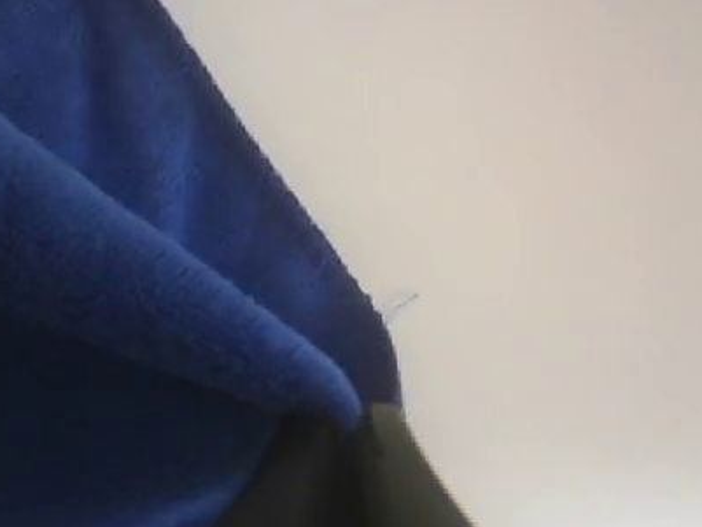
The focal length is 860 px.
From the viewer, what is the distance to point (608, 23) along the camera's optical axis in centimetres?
26.3

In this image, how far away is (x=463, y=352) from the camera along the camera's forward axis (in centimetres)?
21.6

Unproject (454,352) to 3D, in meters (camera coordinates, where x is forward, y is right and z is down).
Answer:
(0.214, 0.026, 0.022)

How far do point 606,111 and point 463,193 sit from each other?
0.062 m

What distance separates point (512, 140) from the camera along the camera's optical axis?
0.776ft

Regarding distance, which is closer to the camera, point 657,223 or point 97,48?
point 97,48

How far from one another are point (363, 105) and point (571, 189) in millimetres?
68

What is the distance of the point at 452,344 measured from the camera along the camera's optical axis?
0.215m

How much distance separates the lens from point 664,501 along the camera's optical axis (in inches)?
9.33

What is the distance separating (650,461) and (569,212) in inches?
2.78

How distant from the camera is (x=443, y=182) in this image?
0.731 ft

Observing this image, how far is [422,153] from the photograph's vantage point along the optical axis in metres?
0.222

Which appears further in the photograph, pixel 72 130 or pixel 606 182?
pixel 606 182

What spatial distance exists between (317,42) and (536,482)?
12.3 centimetres

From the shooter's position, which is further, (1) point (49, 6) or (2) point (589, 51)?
(2) point (589, 51)

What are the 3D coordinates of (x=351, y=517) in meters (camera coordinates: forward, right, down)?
(0.102, 0.000, 0.030)

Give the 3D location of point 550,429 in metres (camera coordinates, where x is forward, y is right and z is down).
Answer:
(0.224, 0.051, 0.043)

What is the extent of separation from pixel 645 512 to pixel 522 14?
0.463ft

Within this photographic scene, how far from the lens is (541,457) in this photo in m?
0.221

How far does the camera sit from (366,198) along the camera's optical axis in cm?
21.1

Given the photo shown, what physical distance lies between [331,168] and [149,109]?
0.048 metres
